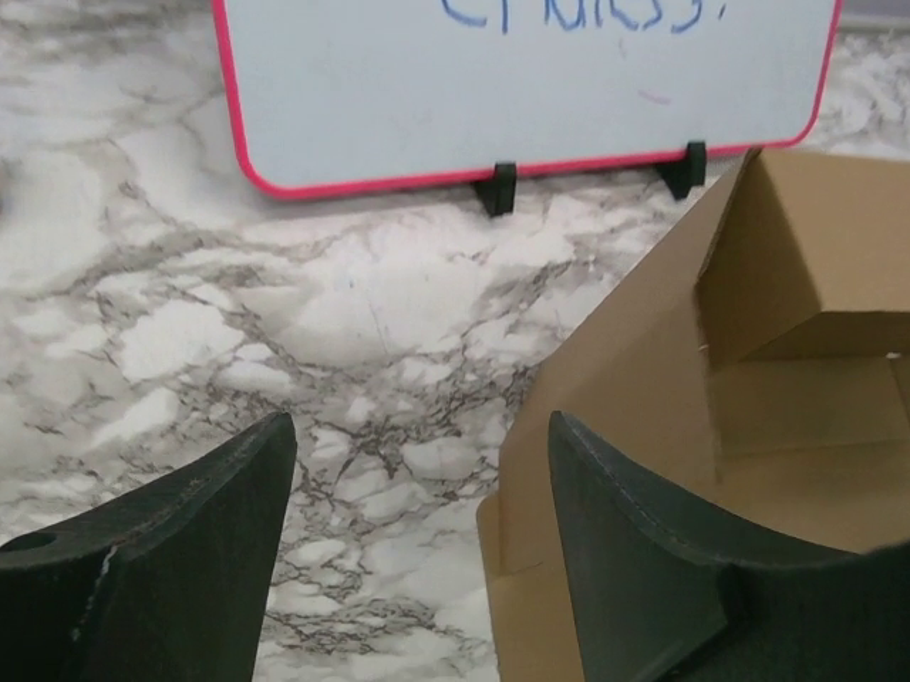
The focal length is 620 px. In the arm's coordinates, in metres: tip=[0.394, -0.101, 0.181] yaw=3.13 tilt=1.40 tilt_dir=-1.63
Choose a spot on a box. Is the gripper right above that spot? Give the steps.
Box: at (781, 309)
Spot straight below the gripper: (348, 556)
Offset right in the image ≈ 0.111 m
Offset up in the image ≈ 0.046 m
Image right, in the arm's axes = (cos(yaw), sin(yaw)) = (cos(3.13), sin(3.13)) = (-1.000, 0.012)
Image up, in the arm's axes = (-sin(yaw), cos(yaw)) = (-0.012, -1.000)
Move = offset right × image right + offset up × image up = 0.111 × (-1.000, 0.012) + 0.046 × (-0.012, -1.000) = (-0.112, -0.045) m
Goal = tip + move = (0.394, -0.101) + (-0.112, -0.045) = (0.282, -0.146) m
Length of the move = √((-0.112)² + (-0.045)²) = 0.121 m
Lined up (within 0.02 m)? 0.121 ≥ 0.02, so no
